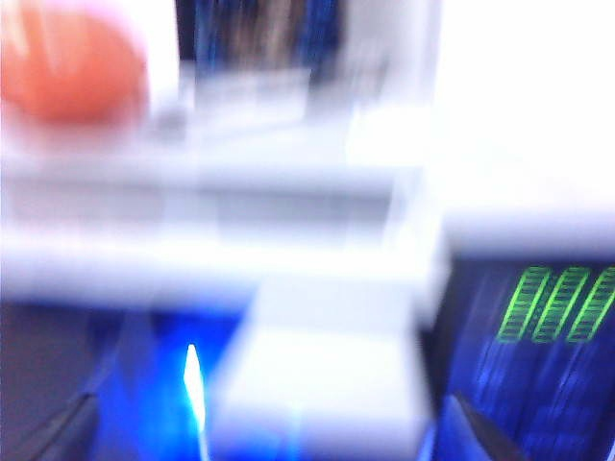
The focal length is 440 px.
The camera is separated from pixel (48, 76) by 7.0 in.
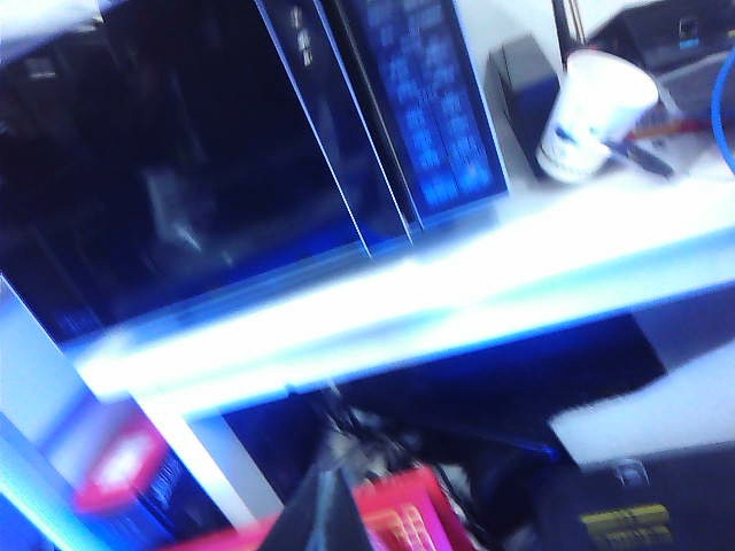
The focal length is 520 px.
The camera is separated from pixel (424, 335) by 18.7 in.
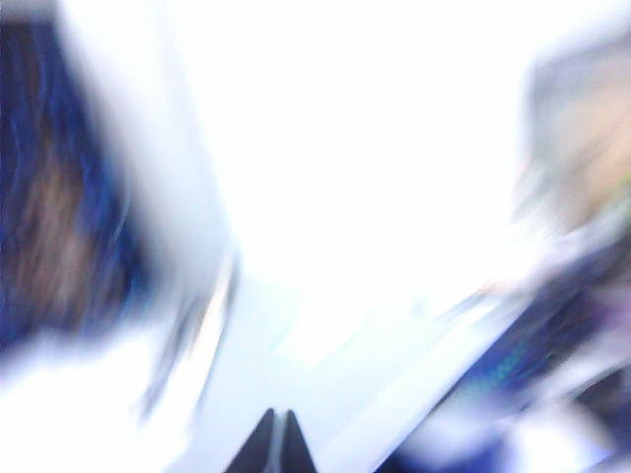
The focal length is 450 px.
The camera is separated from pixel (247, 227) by 24.7 in.
